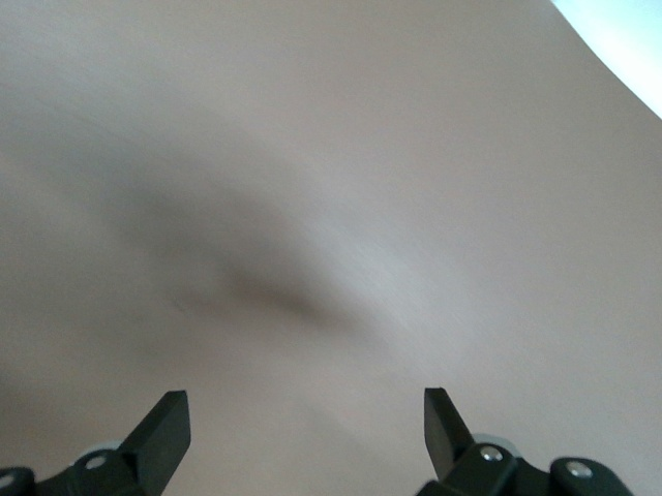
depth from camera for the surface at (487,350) roughly 249mm
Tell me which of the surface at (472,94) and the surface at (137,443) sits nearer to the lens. the surface at (137,443)
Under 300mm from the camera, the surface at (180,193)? yep
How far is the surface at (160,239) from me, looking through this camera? roughly 224mm
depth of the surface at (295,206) roughly 233mm
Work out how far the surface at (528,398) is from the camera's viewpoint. roughly 253mm
